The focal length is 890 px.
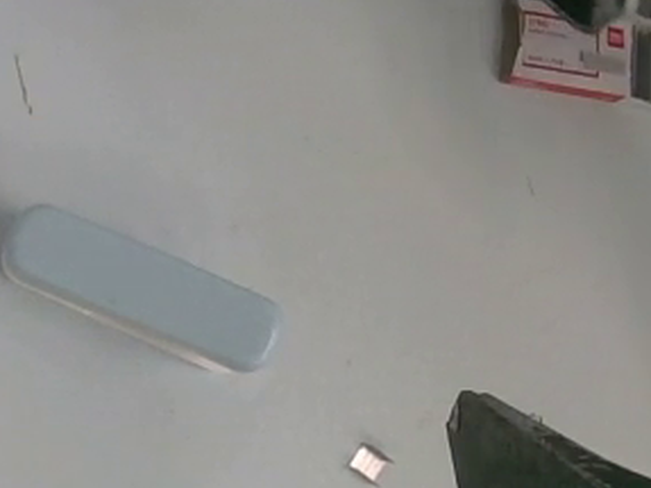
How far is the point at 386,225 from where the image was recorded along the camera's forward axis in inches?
15.97

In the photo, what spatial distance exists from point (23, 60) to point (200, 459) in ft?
0.575

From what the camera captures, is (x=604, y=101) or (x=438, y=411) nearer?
(x=438, y=411)

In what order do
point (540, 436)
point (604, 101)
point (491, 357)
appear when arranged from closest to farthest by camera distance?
point (540, 436), point (491, 357), point (604, 101)

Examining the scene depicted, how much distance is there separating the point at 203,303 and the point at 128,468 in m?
0.083

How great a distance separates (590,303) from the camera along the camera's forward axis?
45.2cm

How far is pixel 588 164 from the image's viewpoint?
459mm

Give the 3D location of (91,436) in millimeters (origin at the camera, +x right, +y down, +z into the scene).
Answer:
(-92, 76, 338)

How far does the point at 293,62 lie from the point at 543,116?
0.132 meters

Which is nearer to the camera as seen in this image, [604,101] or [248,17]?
[248,17]

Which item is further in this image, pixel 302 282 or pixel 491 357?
pixel 491 357

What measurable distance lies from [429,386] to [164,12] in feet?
0.658

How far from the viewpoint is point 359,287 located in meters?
0.397

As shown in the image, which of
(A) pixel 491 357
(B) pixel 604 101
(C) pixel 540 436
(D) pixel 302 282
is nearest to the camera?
(C) pixel 540 436

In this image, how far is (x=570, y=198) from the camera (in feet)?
1.484

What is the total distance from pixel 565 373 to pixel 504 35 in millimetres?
164

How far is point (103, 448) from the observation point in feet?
1.114

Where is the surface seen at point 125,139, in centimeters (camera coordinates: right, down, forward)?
(-8.1, -4.2, 35.6)

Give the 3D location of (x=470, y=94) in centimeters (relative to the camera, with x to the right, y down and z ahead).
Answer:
(6.6, -6.9, 43.2)

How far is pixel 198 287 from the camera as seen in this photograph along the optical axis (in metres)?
0.313

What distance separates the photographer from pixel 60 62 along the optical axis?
0.347 metres

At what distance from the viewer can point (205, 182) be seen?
14.54 inches

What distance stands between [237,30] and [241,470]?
18.6 centimetres
